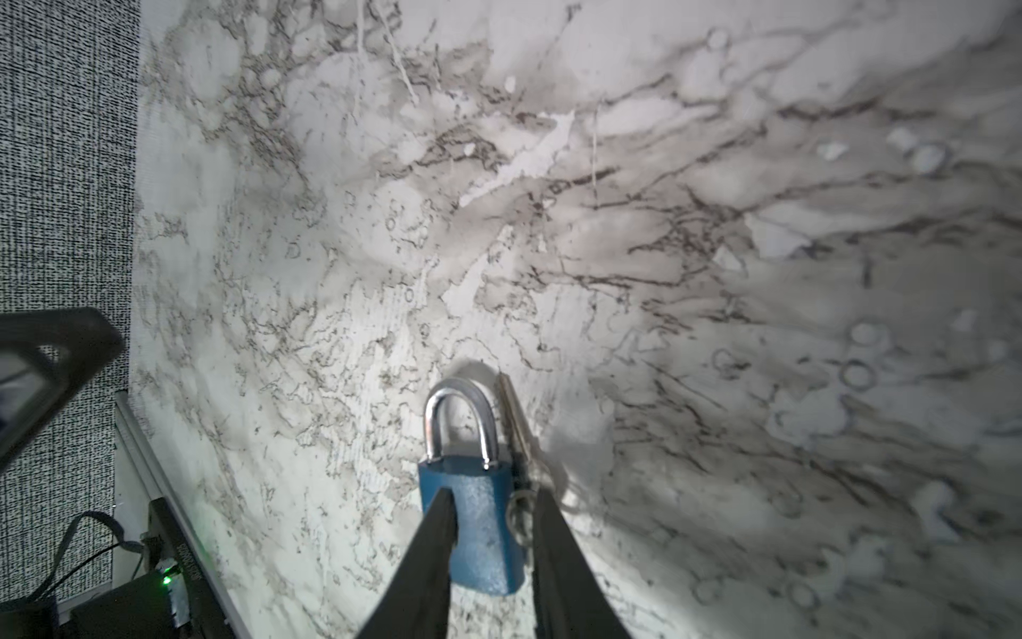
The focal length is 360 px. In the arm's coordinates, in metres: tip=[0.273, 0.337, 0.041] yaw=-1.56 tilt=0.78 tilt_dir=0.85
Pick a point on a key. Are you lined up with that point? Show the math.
Key: pixel (510, 411)
Going straight down, the gripper lands at: (537, 476)
Gap right in the image: about -0.010 m
Gap up in the image: about 0.018 m
Image right, in the arm's axes = (cos(yaw), sin(yaw)) = (cos(-1.56), sin(-1.56)) = (0.011, -1.000)
Image up, in the arm's axes = (-sin(yaw), cos(yaw)) = (1.000, 0.011)
Move = gap right * image right + gap up * image up = -0.010 * (0.011, -1.000) + 0.018 * (1.000, 0.011) = (0.018, 0.010) m
New position = tip + move = (0.273, 0.337) + (0.018, 0.010) = (0.291, 0.347) m
Length of the move = sqrt(0.018^2 + 0.010^2) = 0.021 m
Lined up (within 0.02 m)? 0.021 >= 0.02, so no
